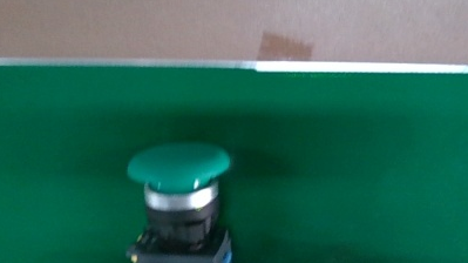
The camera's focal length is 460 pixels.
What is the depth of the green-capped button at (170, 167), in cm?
17.9
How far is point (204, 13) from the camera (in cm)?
25.4
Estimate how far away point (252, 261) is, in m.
0.199
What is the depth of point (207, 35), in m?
0.256
